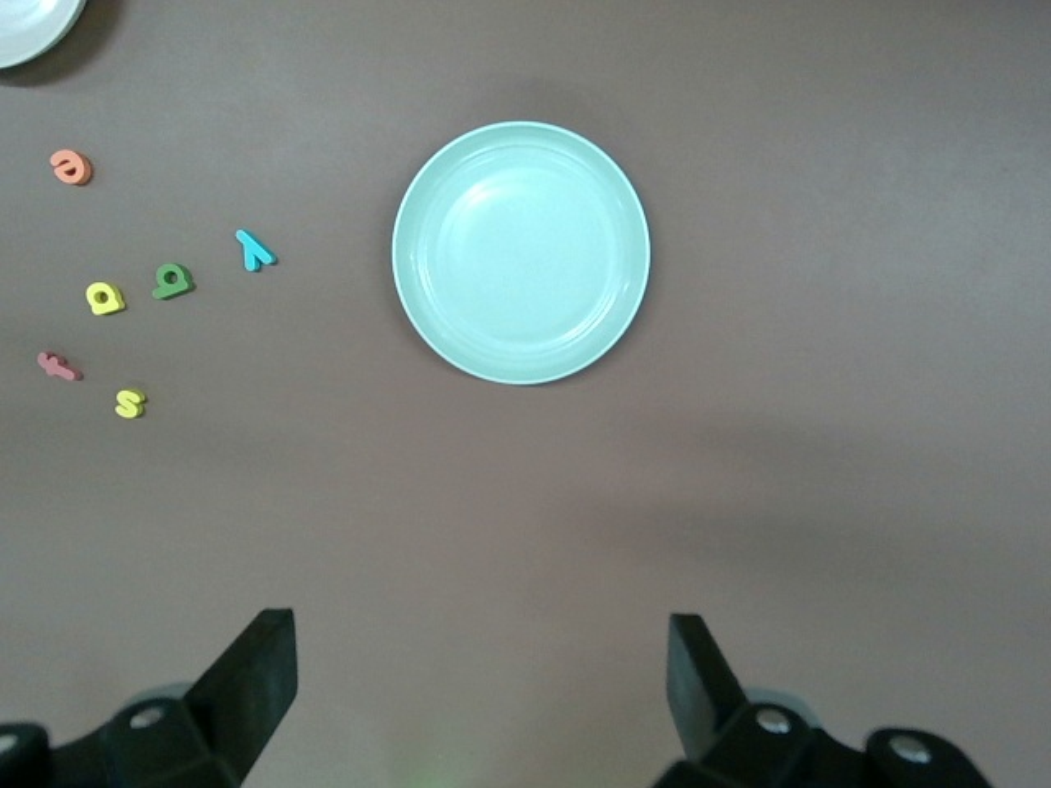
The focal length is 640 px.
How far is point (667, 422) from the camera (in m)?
0.54
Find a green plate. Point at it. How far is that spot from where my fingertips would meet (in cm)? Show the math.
Where the fingertips would meet: pixel (487, 627), depth: about 16.4 cm
Green plate: pixel (521, 250), depth: about 50.7 cm
Forward = object depth - fingertip depth = 50.7 - 16.4 = 34.3 cm
Right of the fingertips: about 0.4 cm
Down from the fingertips: about -17.6 cm
Distance = sqrt(forward^2 + right^2 + down^2) = sqrt(34.3^2 + 0.4^2 + (-17.6)^2) = 38.6 cm
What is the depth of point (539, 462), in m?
0.55
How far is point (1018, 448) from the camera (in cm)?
53.8
